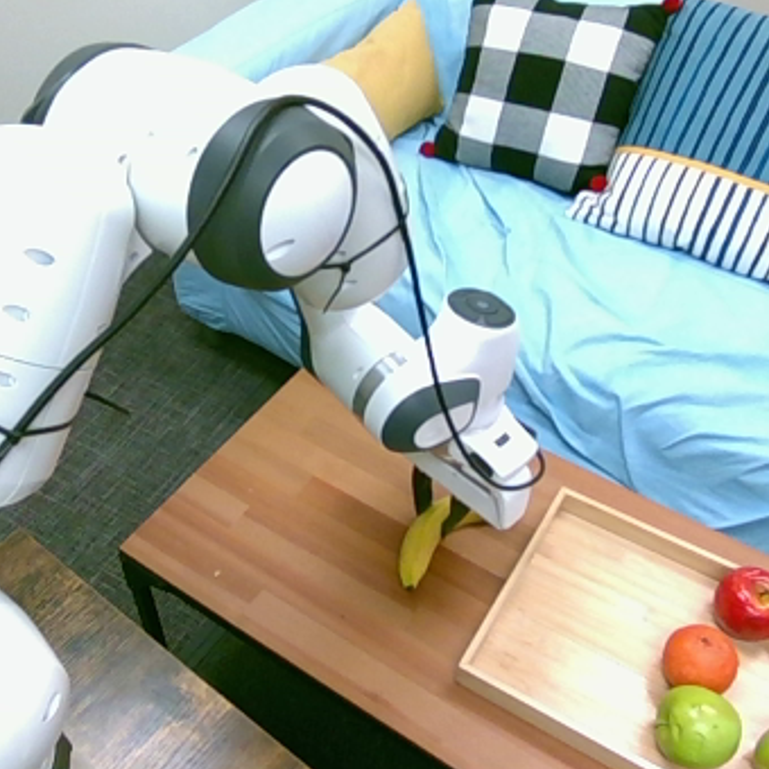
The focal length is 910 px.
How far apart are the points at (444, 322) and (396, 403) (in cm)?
9.3
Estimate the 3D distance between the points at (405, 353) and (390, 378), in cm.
3.3
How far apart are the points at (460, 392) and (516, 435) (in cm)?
14.1
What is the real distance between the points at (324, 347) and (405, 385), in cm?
9.5
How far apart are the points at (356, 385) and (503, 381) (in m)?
0.150
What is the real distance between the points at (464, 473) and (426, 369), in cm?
19.9
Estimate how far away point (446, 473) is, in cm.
103.3
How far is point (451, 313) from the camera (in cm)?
86.6
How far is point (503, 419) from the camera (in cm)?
96.8
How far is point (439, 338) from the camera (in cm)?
86.1
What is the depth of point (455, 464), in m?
1.013
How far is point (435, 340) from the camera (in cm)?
86.2
